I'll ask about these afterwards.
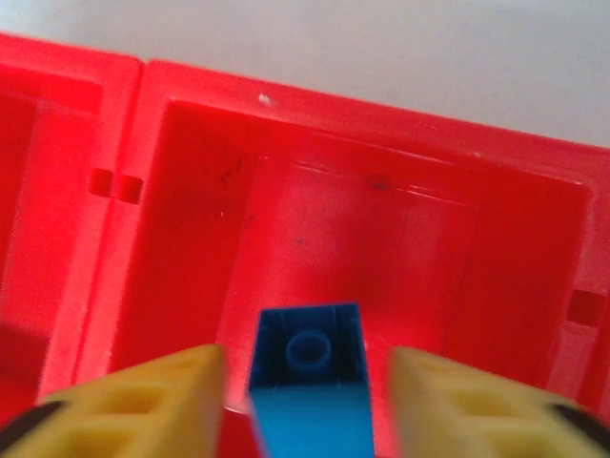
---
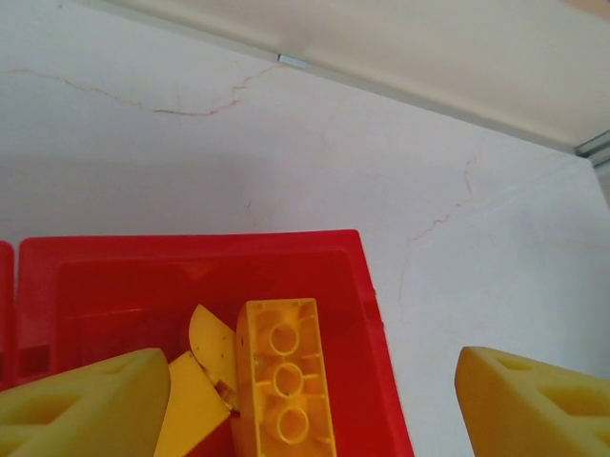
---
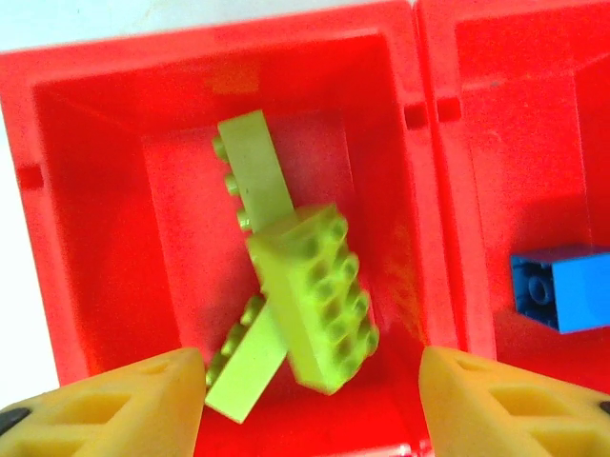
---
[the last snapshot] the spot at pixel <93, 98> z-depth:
11.6 cm
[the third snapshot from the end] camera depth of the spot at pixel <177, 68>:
9.4 cm
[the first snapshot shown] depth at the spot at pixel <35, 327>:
18.9 cm
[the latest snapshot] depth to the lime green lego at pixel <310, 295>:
12.9 cm
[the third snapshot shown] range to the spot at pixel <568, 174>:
18.9 cm
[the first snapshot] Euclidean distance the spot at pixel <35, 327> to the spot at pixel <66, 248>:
4.5 cm
